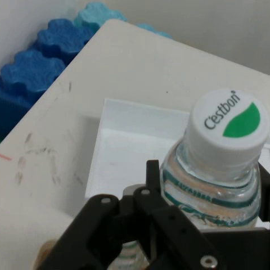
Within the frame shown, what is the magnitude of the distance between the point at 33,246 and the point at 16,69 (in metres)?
0.41

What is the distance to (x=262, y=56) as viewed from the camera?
1195 millimetres

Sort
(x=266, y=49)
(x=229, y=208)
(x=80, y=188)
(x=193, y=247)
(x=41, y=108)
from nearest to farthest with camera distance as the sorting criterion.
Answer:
(x=193, y=247)
(x=229, y=208)
(x=80, y=188)
(x=41, y=108)
(x=266, y=49)

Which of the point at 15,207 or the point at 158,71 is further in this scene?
the point at 158,71

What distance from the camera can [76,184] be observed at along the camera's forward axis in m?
0.55

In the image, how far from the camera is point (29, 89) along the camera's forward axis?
0.71 meters

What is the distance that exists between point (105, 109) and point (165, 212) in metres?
0.48

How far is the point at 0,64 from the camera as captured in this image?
2.521ft

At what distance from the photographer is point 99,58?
2.535 ft

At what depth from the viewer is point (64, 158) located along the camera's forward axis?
58.1cm

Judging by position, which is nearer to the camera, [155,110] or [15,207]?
[15,207]

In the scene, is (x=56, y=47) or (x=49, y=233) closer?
(x=49, y=233)

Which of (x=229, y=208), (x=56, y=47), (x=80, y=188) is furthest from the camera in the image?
(x=56, y=47)

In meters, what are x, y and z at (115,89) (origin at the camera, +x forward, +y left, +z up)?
(0.715, 0.041, 0.095)

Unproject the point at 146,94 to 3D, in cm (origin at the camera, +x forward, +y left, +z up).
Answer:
(72.1, -2.6, 8.6)

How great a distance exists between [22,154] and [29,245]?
0.16 metres

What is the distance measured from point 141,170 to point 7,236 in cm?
23.0

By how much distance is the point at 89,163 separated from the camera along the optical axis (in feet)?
1.91

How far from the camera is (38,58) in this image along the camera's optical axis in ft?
2.54

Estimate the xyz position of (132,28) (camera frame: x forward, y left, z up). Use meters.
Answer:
(0.878, 0.006, 0.273)

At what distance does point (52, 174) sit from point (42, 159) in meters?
0.04

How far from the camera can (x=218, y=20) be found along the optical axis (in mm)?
1136

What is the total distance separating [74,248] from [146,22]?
1176 mm
